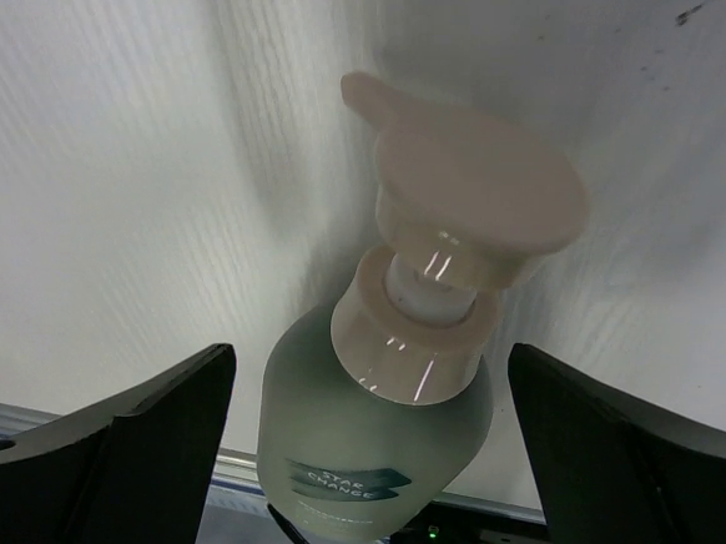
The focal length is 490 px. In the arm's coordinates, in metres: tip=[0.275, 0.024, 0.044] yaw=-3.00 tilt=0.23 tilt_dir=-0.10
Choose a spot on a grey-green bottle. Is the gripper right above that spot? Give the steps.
Grey-green bottle: at (371, 434)
Going straight down, the gripper lands at: (369, 353)
Gap right in the picture ≈ 0.004 m
Gap up in the picture ≈ -0.018 m
Picture right, in the arm's axes = (cos(yaw), sin(yaw)) = (cos(-3.00), sin(-3.00)) = (-0.990, -0.141)
Picture up, in the arm's axes = (-sin(yaw), cos(yaw)) = (0.141, -0.990)
Move = gap right × picture right + gap up × picture up = 0.004 × (-0.990, -0.141) + (-0.018) × (0.141, -0.990) = (-0.006, 0.017) m
Target = tip + move = (0.275, 0.024) + (-0.006, 0.017) = (0.269, 0.041) m
Distance to move = √((-0.006)² + 0.017²) = 0.018 m
Lined up (within 0.02 m)? 0.018 < 0.02, so yes
